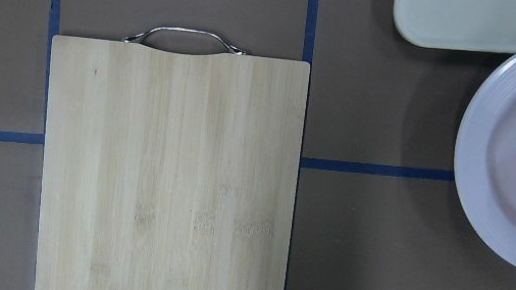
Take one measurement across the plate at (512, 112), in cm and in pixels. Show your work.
True size ≈ 17.9 cm
Edge pixels: (506, 61), (506, 259)
Apparent size = 259 - 61 = 198 px
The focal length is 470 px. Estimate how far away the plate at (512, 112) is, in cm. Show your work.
Distance = focal length * true size / apparent size = 470 * 17.9 / 198 = 42.5 cm
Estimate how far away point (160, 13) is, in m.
0.446
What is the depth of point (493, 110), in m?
0.421
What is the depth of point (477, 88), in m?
0.452
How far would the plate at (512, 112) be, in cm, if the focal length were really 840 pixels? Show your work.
Distance = focal length * true size / apparent size = 840 * 17.9 / 198 = 75.9 cm
